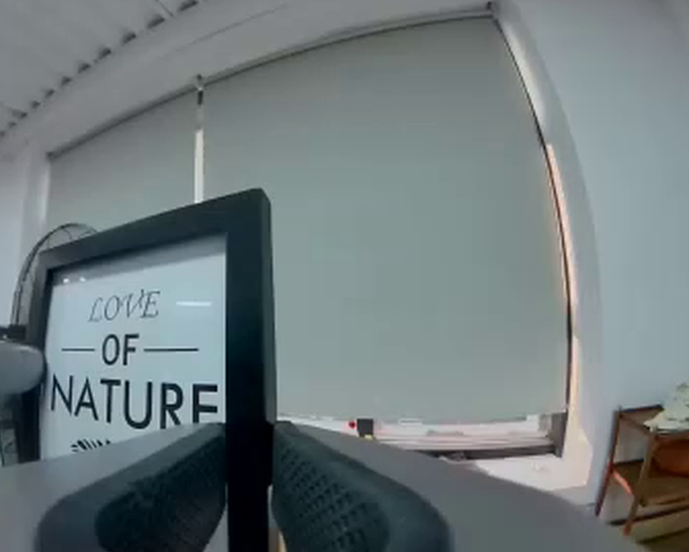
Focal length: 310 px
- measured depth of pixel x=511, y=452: 62.4 inches
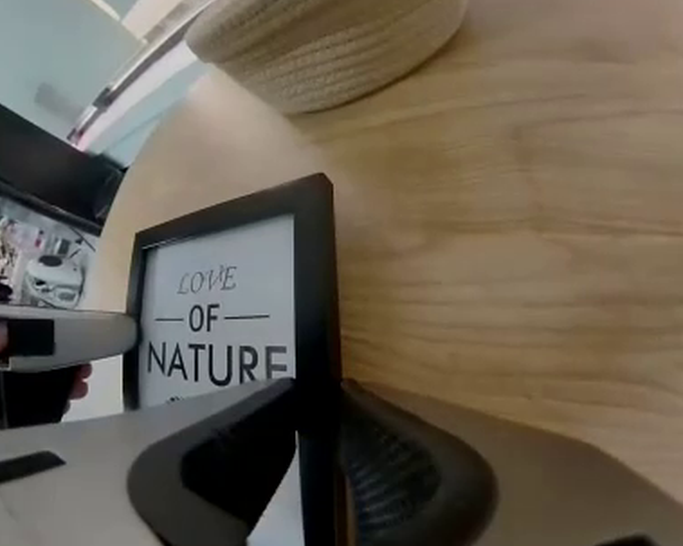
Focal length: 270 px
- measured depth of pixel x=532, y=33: 5.2 inches
